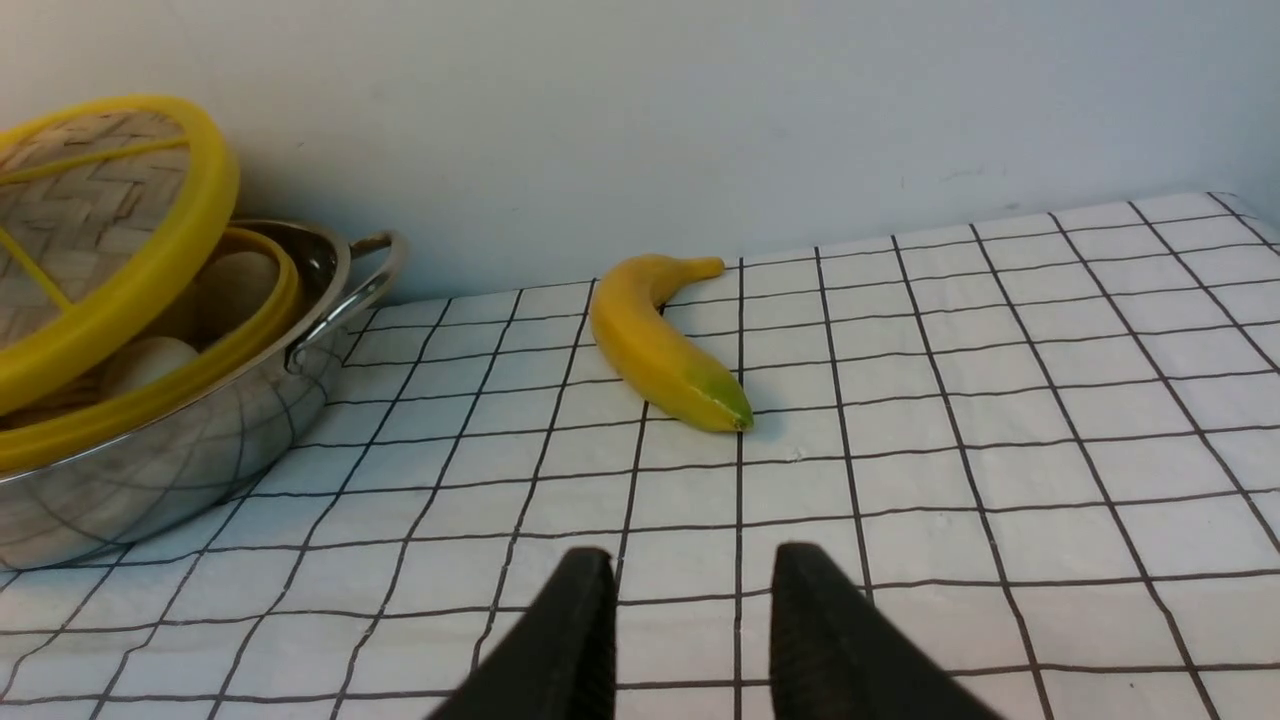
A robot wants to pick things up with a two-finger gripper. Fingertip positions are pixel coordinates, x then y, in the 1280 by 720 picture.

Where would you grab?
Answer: [[557, 363], [719, 345]]

